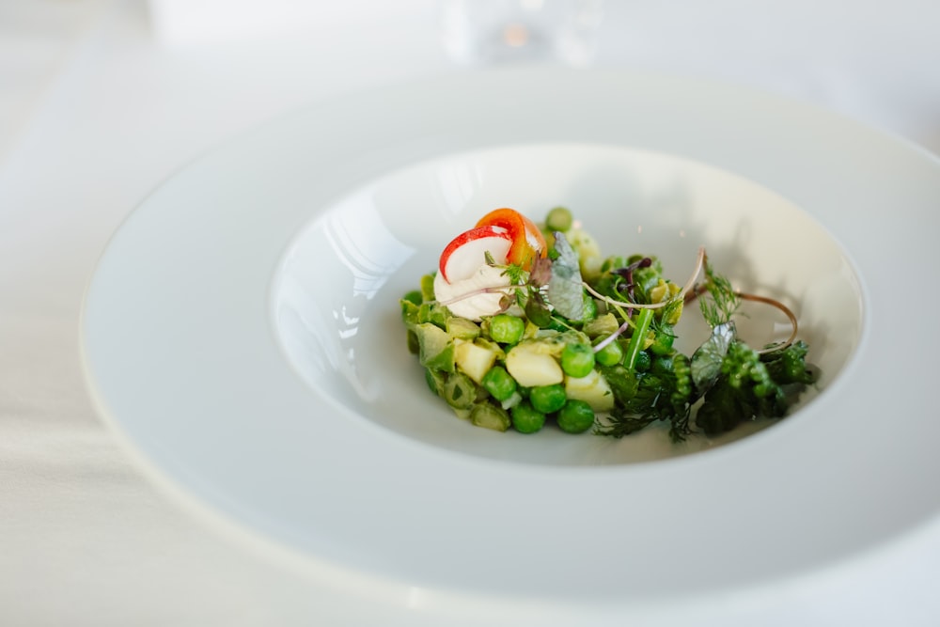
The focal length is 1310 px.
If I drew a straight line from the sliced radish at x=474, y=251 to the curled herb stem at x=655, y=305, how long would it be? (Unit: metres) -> 0.044 m
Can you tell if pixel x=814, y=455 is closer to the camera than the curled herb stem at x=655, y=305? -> yes
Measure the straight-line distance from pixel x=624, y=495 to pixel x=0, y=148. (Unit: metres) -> 0.254 m
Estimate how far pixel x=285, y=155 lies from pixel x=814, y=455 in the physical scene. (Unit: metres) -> 0.160 m
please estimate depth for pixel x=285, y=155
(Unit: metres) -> 0.341 m
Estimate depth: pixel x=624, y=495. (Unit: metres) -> 0.244 m
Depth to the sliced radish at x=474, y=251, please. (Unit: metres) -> 0.308 m
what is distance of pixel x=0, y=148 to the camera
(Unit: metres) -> 0.407 m
